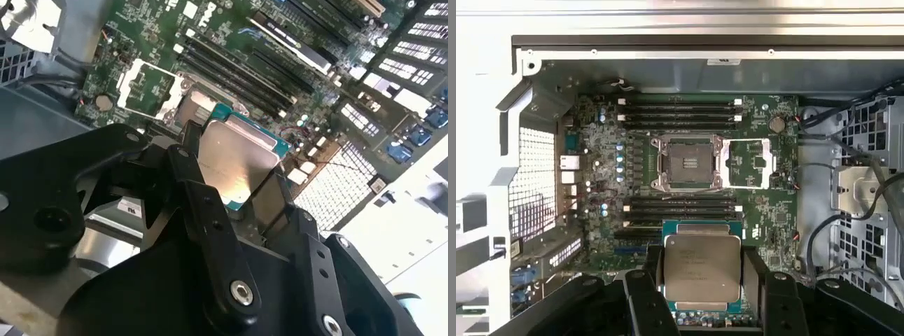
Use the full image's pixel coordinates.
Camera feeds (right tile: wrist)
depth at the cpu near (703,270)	0.154 m
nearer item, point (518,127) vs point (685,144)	point (518,127)
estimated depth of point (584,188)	0.362 m
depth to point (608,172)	0.365 m
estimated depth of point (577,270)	0.307 m
